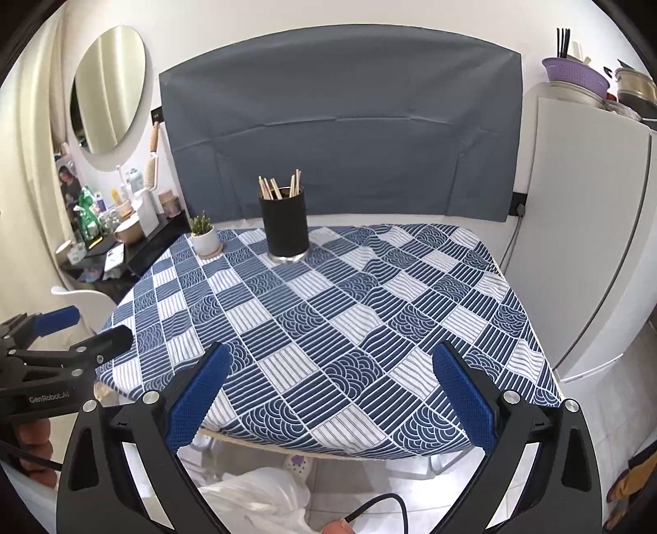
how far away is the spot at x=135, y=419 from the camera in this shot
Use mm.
53 mm.
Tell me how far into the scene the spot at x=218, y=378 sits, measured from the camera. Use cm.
9.9 cm.
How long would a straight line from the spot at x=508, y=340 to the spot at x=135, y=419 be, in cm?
51.4 cm.
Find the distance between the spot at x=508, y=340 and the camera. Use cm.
37.1 cm.
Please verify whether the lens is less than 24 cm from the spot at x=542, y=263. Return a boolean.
False
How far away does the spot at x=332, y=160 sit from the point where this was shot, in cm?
69.1 cm.
